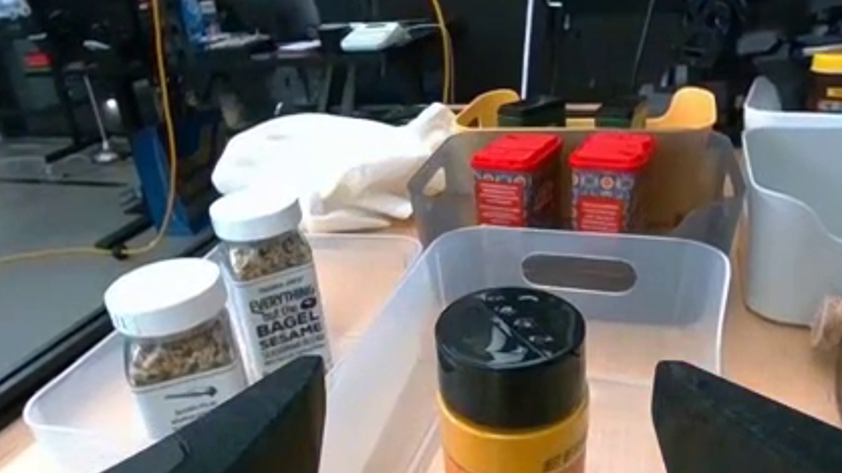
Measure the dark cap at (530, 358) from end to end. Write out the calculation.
Real size ≈ 4.1 cm
Edge pixels: (438, 358), (583, 358)
Size in the image = 583 - 438 = 145 px
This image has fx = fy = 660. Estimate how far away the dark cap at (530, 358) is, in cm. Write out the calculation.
Distance from the camera = focal length × real size / size in the image = 660 × 4.1 / 145 = 18.7 cm
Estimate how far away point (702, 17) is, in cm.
62.9
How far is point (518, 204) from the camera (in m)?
0.431
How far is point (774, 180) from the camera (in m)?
0.446
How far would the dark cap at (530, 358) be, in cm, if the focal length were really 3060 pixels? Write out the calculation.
Distance from the camera = focal length × real size / size in the image = 3060 × 4.1 / 145 = 86.5 cm
